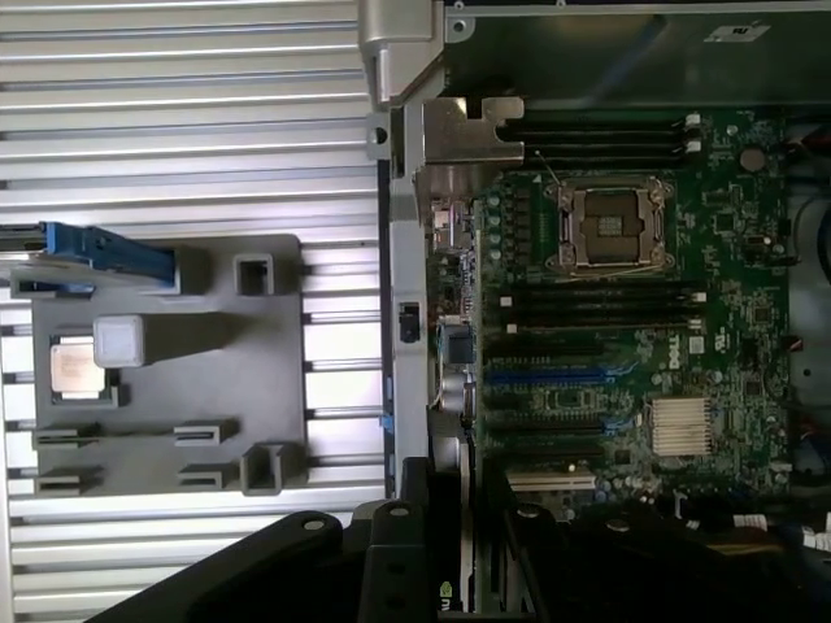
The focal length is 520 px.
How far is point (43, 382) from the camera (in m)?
0.411
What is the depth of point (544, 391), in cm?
40.0
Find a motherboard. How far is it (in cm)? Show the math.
Position in the image: (610, 284)
Edge pixels: (603, 112), (622, 500)
Size in the image = sqrt((622 - 603)^2 + (500 - 112)^2) = 388 px
True size ≈ 30.4 cm
Depth = focal length * true size / size in the image = 520 * 30.4 / 388 = 40.7 cm
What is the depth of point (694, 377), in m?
0.402
